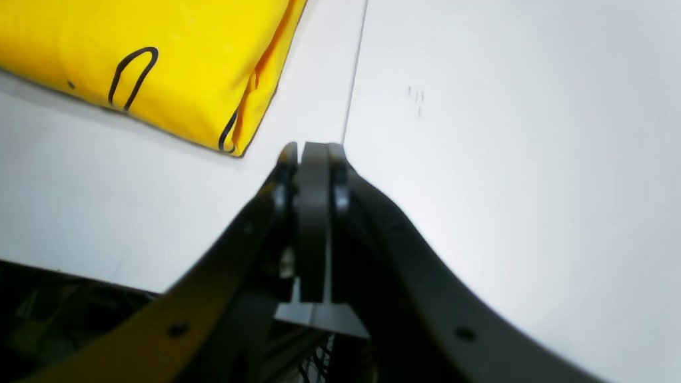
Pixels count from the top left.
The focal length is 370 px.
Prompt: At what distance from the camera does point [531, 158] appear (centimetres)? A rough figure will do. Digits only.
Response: 19

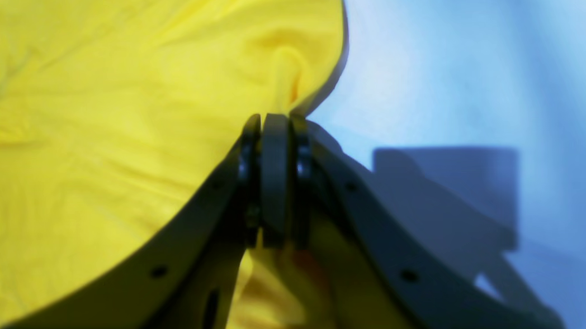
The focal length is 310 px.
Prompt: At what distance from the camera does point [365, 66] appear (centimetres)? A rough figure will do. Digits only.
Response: 12

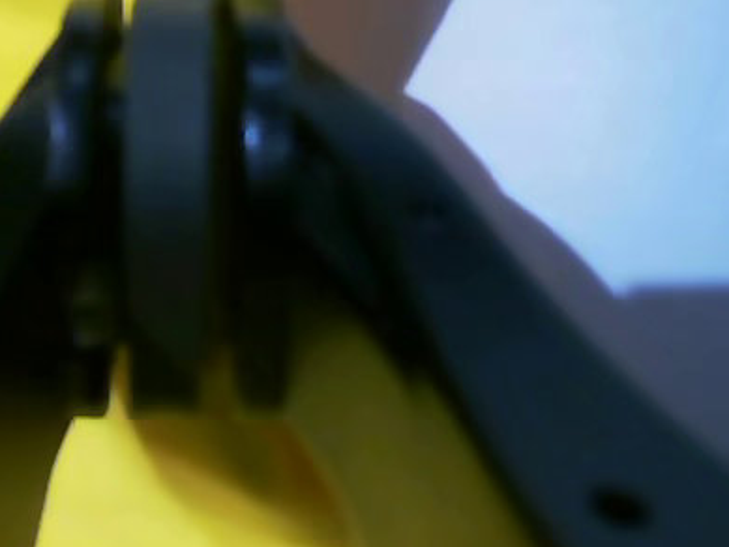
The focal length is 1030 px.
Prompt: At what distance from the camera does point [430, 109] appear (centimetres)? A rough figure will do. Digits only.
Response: 16

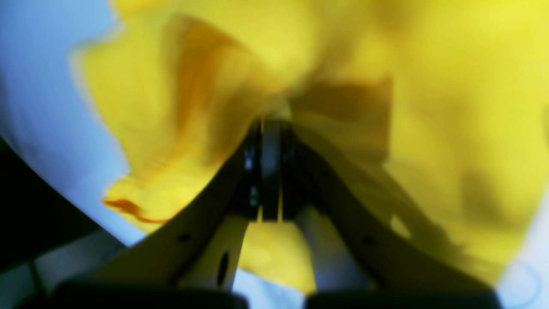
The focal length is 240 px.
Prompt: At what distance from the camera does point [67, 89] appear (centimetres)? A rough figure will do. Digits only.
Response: 24

